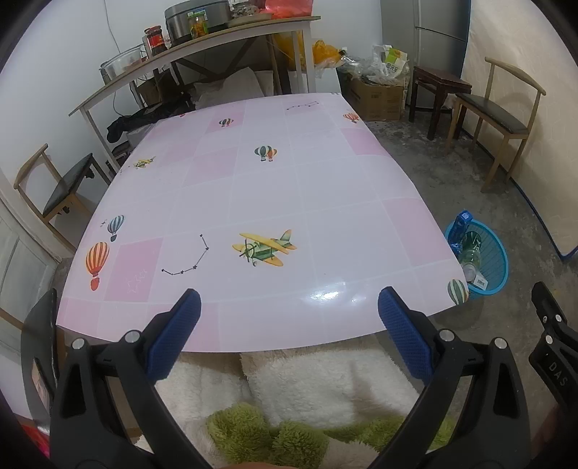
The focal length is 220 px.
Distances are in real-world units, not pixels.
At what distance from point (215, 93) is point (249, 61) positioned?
0.57m

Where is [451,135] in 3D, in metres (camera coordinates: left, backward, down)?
(-0.930, -0.951, -0.547)

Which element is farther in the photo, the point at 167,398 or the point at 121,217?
the point at 121,217

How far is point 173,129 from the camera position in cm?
53.9

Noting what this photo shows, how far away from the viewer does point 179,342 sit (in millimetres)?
79

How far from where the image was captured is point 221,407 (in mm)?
184

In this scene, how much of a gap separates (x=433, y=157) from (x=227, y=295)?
1.32 m

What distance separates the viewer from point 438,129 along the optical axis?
4.073 ft

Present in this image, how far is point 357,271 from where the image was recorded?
0.21 m

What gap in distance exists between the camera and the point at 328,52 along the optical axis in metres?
1.29

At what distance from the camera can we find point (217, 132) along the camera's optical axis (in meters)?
0.45

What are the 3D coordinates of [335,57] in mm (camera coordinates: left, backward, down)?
(-361, -1362, -1391)

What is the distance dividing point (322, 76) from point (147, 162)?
147.1 cm

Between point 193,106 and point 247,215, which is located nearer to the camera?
point 247,215

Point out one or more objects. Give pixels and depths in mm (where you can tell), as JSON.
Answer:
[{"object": "pink table", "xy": [252, 188], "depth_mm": 307}, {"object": "shelf", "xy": [187, 47]}]

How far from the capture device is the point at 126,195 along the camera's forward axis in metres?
0.36

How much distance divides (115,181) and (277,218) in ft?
1.47

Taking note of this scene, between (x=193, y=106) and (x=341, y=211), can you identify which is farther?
(x=193, y=106)
